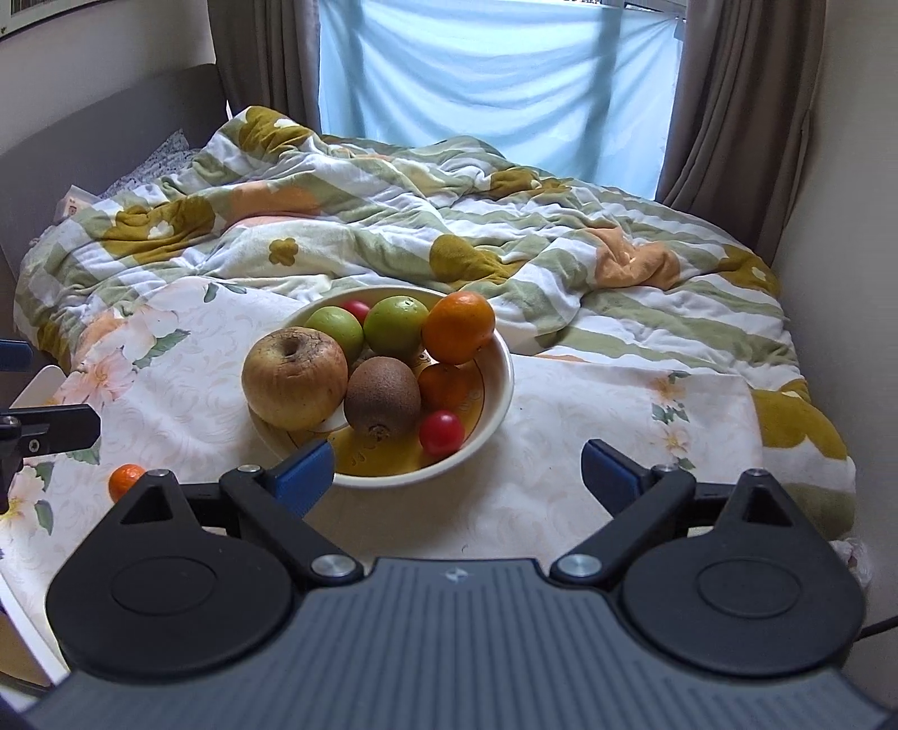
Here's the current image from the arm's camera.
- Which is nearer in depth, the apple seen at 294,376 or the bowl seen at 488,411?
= apple
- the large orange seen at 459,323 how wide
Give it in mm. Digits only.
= 57
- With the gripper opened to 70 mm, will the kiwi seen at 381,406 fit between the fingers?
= yep
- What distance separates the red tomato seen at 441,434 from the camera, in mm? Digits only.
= 265
